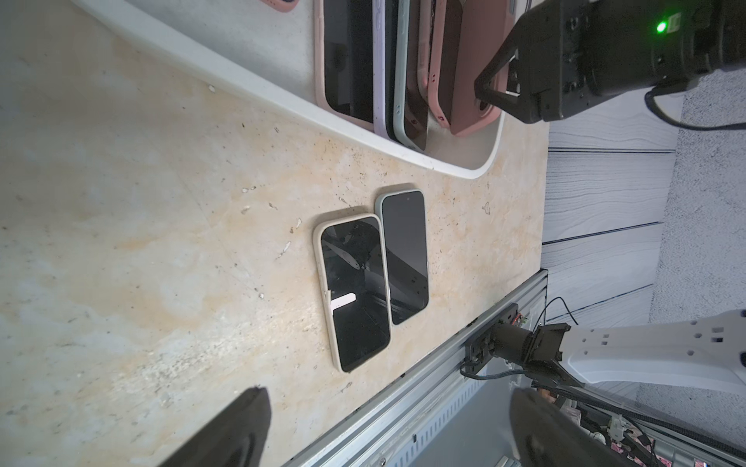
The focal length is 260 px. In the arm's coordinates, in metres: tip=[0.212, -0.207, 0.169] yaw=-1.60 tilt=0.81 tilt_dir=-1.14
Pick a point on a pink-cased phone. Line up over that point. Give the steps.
Pink-cased phone: pixel (317, 41)
Spot straight below the gripper: (248, 294)
Gap right in the picture ~ 0.062 m
Gap up in the picture ~ 0.188 m
Picture right, in the arm's axes = (cos(yaw), sin(yaw)) = (cos(-1.60), sin(-1.60)) = (-0.029, -1.000)
Picture up, in the arm's axes = (-sin(yaw), cos(yaw)) = (1.000, -0.029)
Move = gap right * picture right + gap up * picture up = 0.062 * (-0.029, -1.000) + 0.188 * (1.000, -0.029) = (0.186, -0.067) m
Goal = tip + move = (0.212, -0.207) + (0.186, -0.067) = (0.398, -0.274) m
Distance to move = sqrt(0.186**2 + (-0.067)**2) = 0.198 m
Lined up to begin with (within 0.02 m)? 0.198 >= 0.02, so no
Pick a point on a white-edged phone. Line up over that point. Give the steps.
White-edged phone: pixel (348, 240)
Spot straight below the gripper: (248, 294)
Gap right in the picture ~ 0.088 m
Gap up in the picture ~ 0.033 m
Picture right, in the arm's axes = (cos(yaw), sin(yaw)) = (cos(-1.60), sin(-1.60)) = (-0.029, -1.000)
Picture up, in the arm's axes = (-sin(yaw), cos(yaw)) = (1.000, -0.029)
Move = gap right * picture right + gap up * picture up = 0.088 * (-0.029, -1.000) + 0.033 * (1.000, -0.029) = (0.030, -0.089) m
Goal = tip + move = (0.212, -0.207) + (0.030, -0.089) = (0.242, -0.296) m
Distance to move = sqrt(0.030**2 + (-0.089)**2) = 0.094 m
Lined up to begin with (within 0.02 m)? 0.094 >= 0.02, so no
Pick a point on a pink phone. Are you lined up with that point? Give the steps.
Pink phone: pixel (447, 20)
Spot straight below the gripper: (248, 294)
Gap right in the picture ~ 0.177 m
Gap up in the picture ~ 0.228 m
Picture right, in the arm's axes = (cos(yaw), sin(yaw)) = (cos(-1.60), sin(-1.60)) = (-0.029, -1.000)
Picture up, in the arm's axes = (-sin(yaw), cos(yaw)) = (1.000, -0.029)
Move = gap right * picture right + gap up * picture up = 0.177 * (-0.029, -1.000) + 0.228 * (1.000, -0.029) = (0.223, -0.184) m
Goal = tip + move = (0.212, -0.207) + (0.223, -0.184) = (0.435, -0.391) m
Distance to move = sqrt(0.223**2 + (-0.184)**2) = 0.289 m
Lined up (within 0.02 m)? 0.289 >= 0.02, so no
